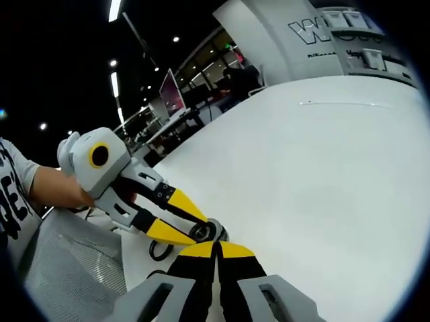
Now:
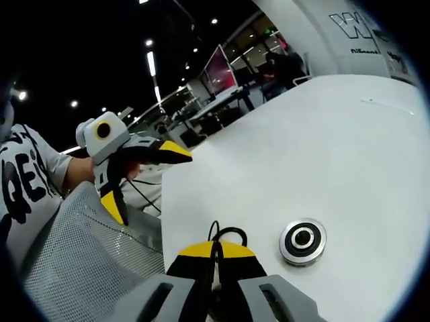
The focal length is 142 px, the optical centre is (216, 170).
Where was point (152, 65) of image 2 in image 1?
[116, 86]
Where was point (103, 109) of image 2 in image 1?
[69, 132]
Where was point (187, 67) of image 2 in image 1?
[149, 86]
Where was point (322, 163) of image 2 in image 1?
[240, 171]
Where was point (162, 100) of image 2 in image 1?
[125, 121]
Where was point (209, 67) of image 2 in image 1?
[163, 90]
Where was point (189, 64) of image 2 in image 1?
[150, 84]
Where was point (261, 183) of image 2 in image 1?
[190, 195]
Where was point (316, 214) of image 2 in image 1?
[225, 214]
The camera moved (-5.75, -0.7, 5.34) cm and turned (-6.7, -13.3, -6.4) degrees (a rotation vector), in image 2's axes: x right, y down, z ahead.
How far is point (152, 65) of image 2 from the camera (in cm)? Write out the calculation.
Same point in image 1: (116, 86)
Lens distortion: too large to triangulate
Estimated depth: about 212.0 cm
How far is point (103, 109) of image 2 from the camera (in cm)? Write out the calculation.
Same point in image 1: (69, 132)
Lens distortion: too large to triangulate
Estimated depth: about 258.0 cm
